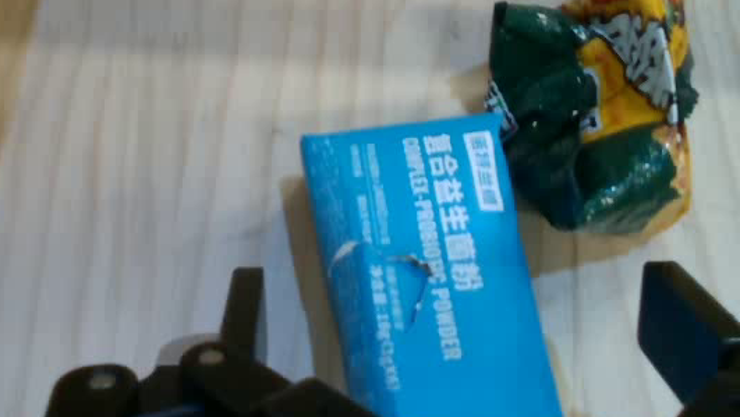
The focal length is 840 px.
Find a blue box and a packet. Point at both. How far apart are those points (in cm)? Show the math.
Blue box: at (434, 255), depth ≈ 20.9 cm
Packet: at (601, 117), depth ≈ 22.3 cm
Offset in the image plane ≈ 5.8 cm
Depth offset = 22.3 − 20.9 = 1.4 cm
Distance = √(offset in the image plane² + depth offset²) = √(5.8² + 1.4²) = 6.0 cm
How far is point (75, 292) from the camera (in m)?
0.250
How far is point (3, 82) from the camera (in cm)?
28.3
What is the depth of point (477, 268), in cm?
20.7
